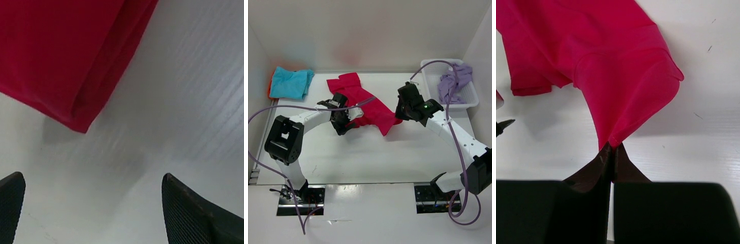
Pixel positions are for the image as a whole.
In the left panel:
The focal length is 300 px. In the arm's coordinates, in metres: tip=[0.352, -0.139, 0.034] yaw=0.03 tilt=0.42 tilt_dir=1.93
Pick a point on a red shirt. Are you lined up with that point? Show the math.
Red shirt: pixel (34, 35)
Where the gripper would land: (97, 156)
Error right in the picture: about -0.026 m
Error up in the picture: about 0.066 m
Picture right, in the arm's axes = (cos(yaw), sin(yaw)) = (cos(0.03), sin(0.03)) = (1.000, 0.030)
Picture up, in the arm's axes = (-sin(yaw), cos(yaw)) = (-0.030, 1.000)
Move = error right * picture right + error up * picture up = -0.026 * (1.000, 0.030) + 0.066 * (-0.030, 1.000) = (-0.028, 0.065) m
Target = tip + move = (0.352, -0.139) + (-0.028, 0.065) = (0.324, -0.074) m
Distance to move = sqrt((-0.028)^2 + 0.065^2) = 0.071 m
Lined up (within 0.02 m)? 0.071 >= 0.02, so no
